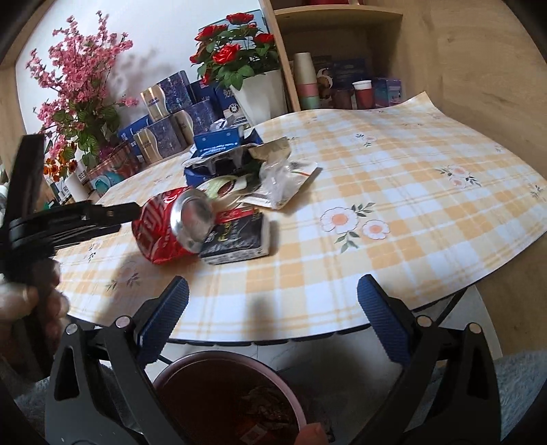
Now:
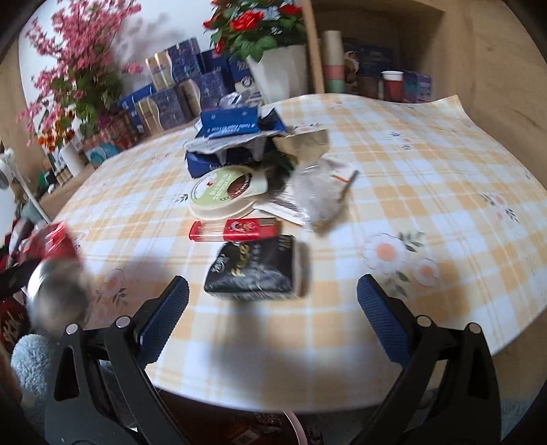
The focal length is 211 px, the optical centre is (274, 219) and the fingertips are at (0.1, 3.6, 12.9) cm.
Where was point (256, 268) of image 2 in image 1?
[236, 233]
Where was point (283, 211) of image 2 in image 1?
[258, 200]
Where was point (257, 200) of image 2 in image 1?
[240, 196]
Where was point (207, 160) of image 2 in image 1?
[201, 173]
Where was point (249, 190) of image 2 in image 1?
[233, 190]
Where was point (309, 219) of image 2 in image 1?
[274, 201]
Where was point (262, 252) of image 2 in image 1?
[239, 223]
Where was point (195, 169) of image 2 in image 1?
[192, 182]
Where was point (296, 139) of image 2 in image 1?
[266, 147]
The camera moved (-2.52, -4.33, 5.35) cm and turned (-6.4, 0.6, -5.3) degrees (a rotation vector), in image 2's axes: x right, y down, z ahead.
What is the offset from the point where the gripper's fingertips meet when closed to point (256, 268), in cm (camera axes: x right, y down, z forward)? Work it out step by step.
Match in image 1: (236, 233)
Lens distortion: small
Without the rotation = (236, 233) rotated by (6.4, -0.6, 5.3) degrees = (234, 206)
Parallax in y = 206 - 268 = -62 px
Pixels from centre = 206 - 219 = -13 px
Depth = (focal length · move down - pixels from centre · move ahead) / parallax = (211 · (-4.33) - (-13) · 5.35) / (-62) = (-913.63 - (-69.55)) / (-62) = -844.08 / (-62) = 13.6 cm
Right of the camera ≈ -1.1 cm
Down from the camera ≈ 3.3 cm
From the fingertips = (right, down, depth) - fingertips = (-1.1, 3.3, 13.6) - (0.1, 3.6, 12.9) = (-1.2, -0.3, 0.7) cm
Would the fingertips close on that exact spot? maybe
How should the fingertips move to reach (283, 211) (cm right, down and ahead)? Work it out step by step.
Match in image 1: (258, 200)
Lens distortion: small
Without the rotation = (258, 200) rotated by (6.4, -0.6, 5.3) degrees = (258, 174)
Parallax in y = 174 - 211 = -37 px
Pixels from centre = 174 - 219 = -45 px
Depth = (focal length · move down - pixels from centre · move ahead) / parallax = (211 · (-4.33) - (-45) · 5.35) / (-37) = (-913.63 - (-240.75)) / (-37) = -672.88 / (-37) = 18.2 cm
Right of the camera = (x - centre x) · depth / focal length = (283 - 274) · 18.2 / 211 = 0.8 cm
Down from the camera = (y - centre y) · depth / focal length = (211 - 219) · 18.2 / 211 = -0.7 cm
From the fingertips = (right, down, depth) - fingertips = (0.8, -0.7, 18.2) - (0.1, 3.6, 12.9) = (0.7, -4.3, 5.3) cm
Would the fingertips close on that exact spot? no
